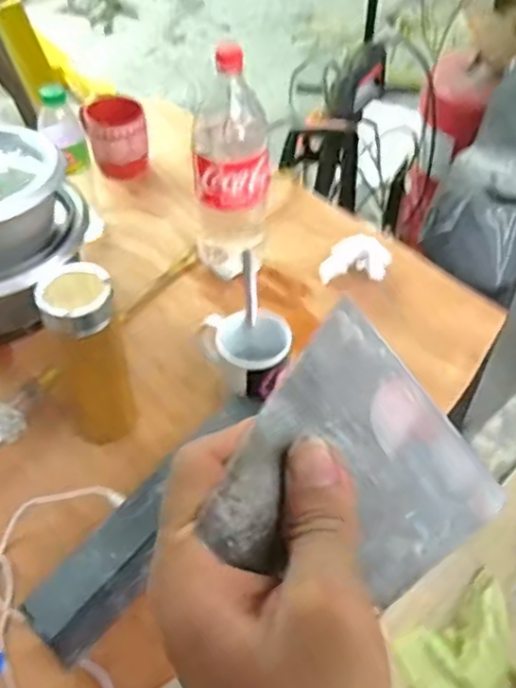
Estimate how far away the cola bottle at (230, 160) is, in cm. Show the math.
Endpoints: (222, 42), (239, 275)
Physical size ≈ 29.3 cm
Size in pixels = sqrt((239 - 222)^2 + (275 - 42)^2) = 234 px
Focal length ≈ 690 px
Distance from the camera = focal length * physical size / size in pixels = 690 * 29.3 / 234 = 86.4 cm
